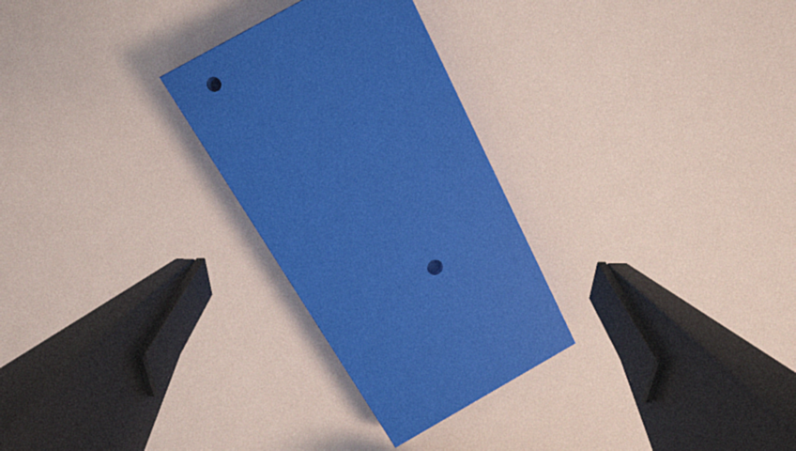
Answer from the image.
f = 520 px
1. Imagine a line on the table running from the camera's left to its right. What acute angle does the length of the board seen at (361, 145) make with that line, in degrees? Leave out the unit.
62
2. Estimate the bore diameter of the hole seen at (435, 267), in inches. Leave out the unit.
0.3
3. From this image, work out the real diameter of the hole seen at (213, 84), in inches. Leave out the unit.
0.2
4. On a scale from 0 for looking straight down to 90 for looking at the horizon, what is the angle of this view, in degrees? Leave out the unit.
16
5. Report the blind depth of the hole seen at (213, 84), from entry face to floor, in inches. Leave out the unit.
0.4
